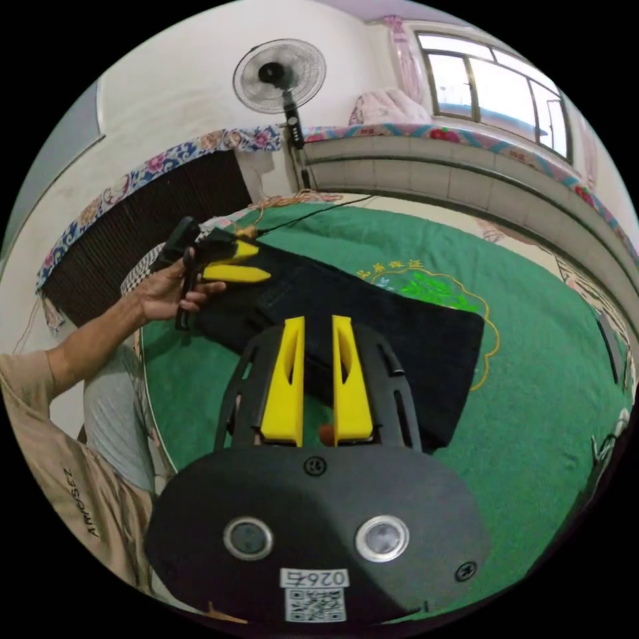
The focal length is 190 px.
How far away does point column 403, row 177 sit from the point where this was shot (centimeters)? Round it. Spell it out.

Eighty-five centimetres

Guess how far point column 224, row 381 is from the lens. Answer in centimeters. Round it. Spell it out.

Twenty-six centimetres

How much distance separates the camera from point column 367, row 402 (centimeters)? Round it. Spell it out.

Seven centimetres

Which one's nearer, point column 204, row 355 or point column 199, row 466?

Point column 199, row 466

Of the two, point column 153, row 315 and point column 405, row 173, which is closest to the camera?

Point column 153, row 315

Can you measure point column 204, row 355 to point column 153, row 315 (centimeters)? Round it. Spell it out.

Eleven centimetres

